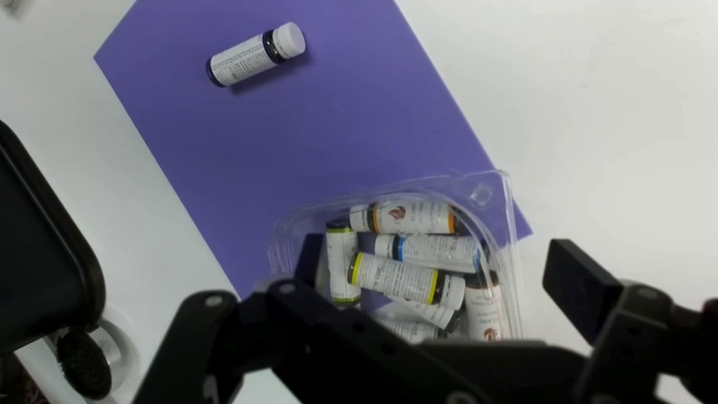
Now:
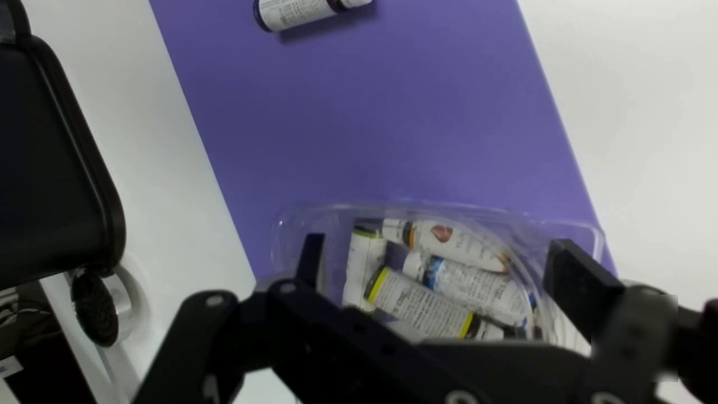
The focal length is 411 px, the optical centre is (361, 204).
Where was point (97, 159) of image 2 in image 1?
[67, 220]
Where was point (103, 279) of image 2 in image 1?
[89, 334]
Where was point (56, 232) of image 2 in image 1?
[37, 296]
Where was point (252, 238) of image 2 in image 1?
[231, 267]
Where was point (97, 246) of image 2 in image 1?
[78, 303]
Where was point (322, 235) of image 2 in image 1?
on the gripper
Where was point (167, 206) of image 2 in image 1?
[144, 253]
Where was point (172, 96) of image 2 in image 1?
[136, 151]
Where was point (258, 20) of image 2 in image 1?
[211, 79]
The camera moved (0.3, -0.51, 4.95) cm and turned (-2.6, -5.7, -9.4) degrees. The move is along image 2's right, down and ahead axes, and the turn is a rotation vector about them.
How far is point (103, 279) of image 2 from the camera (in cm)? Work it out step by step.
Match in image 1: (89, 334)
Lens distortion: small
Corrected for the turn = (89, 334) rotated by (2.6, 5.7, 9.4) degrees = (132, 267)
Disparity in x = 132 - 103 = 29 px
Pixels from centre = 132 - 361 = -229 px
Depth = (focal length × move right - pixels from centre × move ahead) / disparity = (411 × 0.3 - (-229) × 4.95) / 29 = (123.3 - (-1133.55)) / 29 = 1256.85 / 29 = 43.3 cm
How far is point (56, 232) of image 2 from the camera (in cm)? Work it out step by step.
Match in image 1: (37, 296)
Lens distortion: small
Corrected for the turn = (37, 296) rotated by (2.6, 5.7, 9.4) degrees = (92, 224)
Disparity in x = 92 - 56 = 36 px
Pixels from centre = 92 - 361 = -269 px
Depth = (focal length × move right - pixels from centre × move ahead) / disparity = (411 × 0.3 - (-269) × 4.95) / 36 = (123.3 - (-1331.55)) / 36 = 1454.85 / 36 = 40.4 cm
